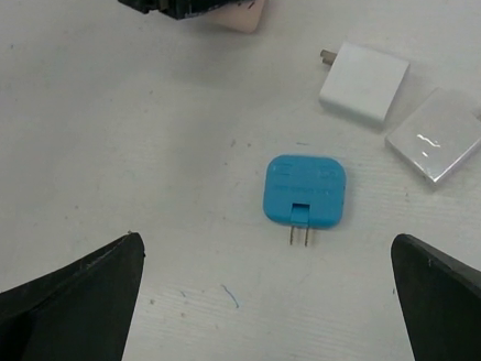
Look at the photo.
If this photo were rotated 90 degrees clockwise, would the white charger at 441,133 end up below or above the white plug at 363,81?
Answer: below
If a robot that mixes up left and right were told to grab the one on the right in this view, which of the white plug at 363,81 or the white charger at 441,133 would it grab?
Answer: the white plug
